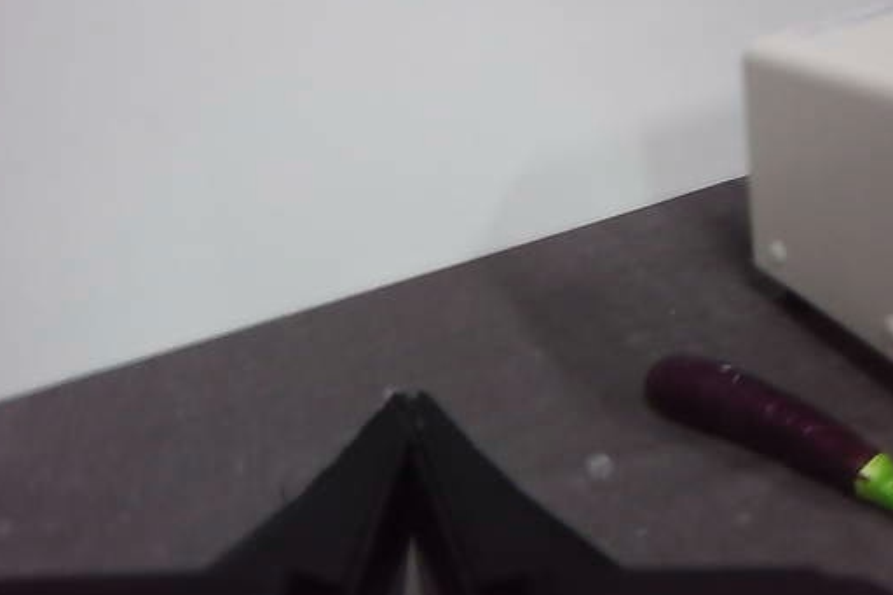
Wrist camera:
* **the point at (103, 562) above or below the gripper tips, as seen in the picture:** Below
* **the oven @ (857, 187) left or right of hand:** Right
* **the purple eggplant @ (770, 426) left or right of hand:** Right
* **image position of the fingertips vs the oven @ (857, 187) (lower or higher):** Lower
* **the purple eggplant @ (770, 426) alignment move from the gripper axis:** Right by 20.4 cm, down by 17.7 cm
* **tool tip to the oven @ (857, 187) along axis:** 34.3 cm
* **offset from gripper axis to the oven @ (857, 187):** Right by 25.9 cm, down by 5.2 cm
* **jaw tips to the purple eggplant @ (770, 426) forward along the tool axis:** 28.6 cm
